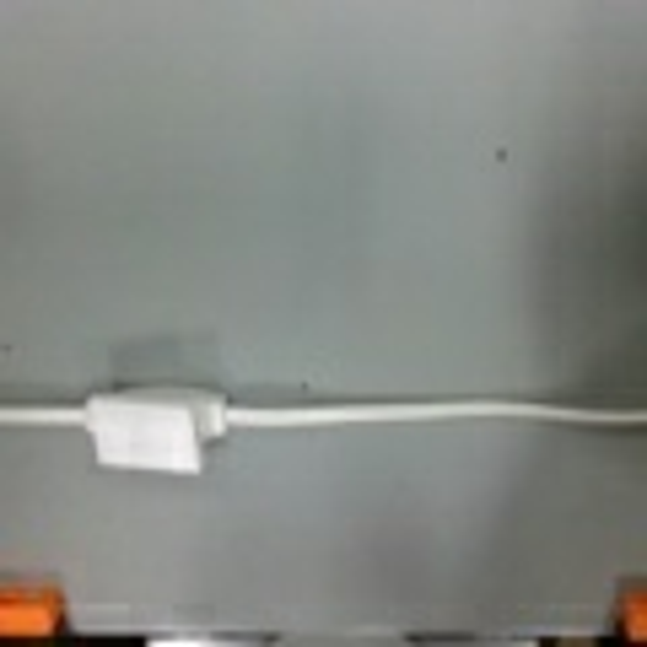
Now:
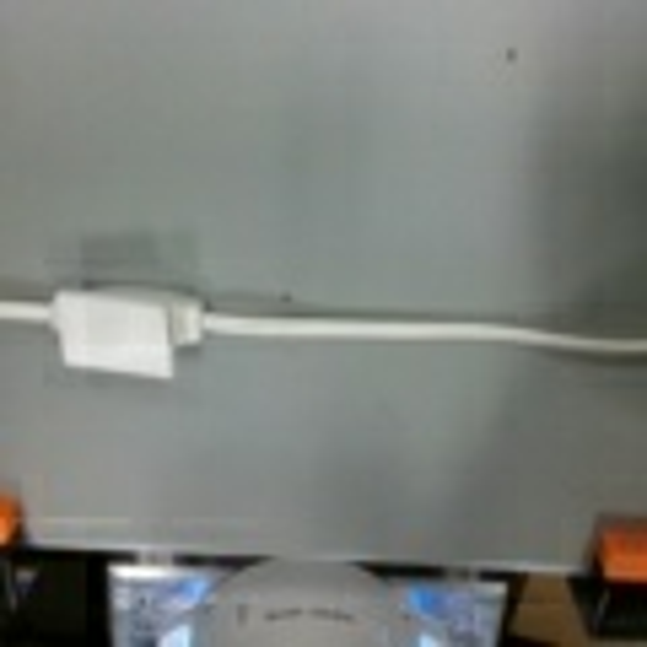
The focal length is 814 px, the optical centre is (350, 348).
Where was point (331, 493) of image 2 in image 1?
[357, 568]
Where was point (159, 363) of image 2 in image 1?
[187, 459]
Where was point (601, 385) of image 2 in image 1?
[609, 454]
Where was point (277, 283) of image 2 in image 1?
[294, 374]
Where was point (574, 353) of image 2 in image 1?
[581, 424]
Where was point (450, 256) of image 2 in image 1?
[455, 341]
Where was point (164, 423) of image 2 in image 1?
[194, 510]
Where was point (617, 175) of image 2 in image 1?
[607, 259]
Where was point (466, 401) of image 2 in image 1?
[480, 475]
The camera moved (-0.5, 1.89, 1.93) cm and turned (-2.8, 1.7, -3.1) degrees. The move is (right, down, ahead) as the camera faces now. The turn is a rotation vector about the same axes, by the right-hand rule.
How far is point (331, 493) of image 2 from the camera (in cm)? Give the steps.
Match in image 1: (357, 568)
Lens distortion: small
Without the rotation = (357, 568) rotated by (2.8, -1.7, 3.1) degrees = (322, 525)
Parallax in y = 525 − 493 = 32 px
Pixels from centre = 525 − 348 = 177 px
Depth = (focal length × move down − pixels from centre × move ahead) ÷ parallax = (814 × 1.89 − 177 × 1.93) ÷ 32 = (1538.46 − 341.61) ÷ 32 = 1196.85 ÷ 32 = 37.4 cm
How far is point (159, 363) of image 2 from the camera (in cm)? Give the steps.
Match in image 1: (187, 459)
Lens distortion: small
Without the rotation = (187, 459) rotated by (2.8, -1.7, 3.1) degrees = (158, 410)
Parallax in y = 410 − 363 = 47 px
Pixels from centre = 410 − 348 = 62 px
Depth = (focal length × move down − pixels from centre × move ahead) ÷ parallax = (814 × 1.89 − 62 × 1.93) ÷ 47 = (1538.46 − 119.66) ÷ 47 = 1418.8 ÷ 47 = 30.2 cm
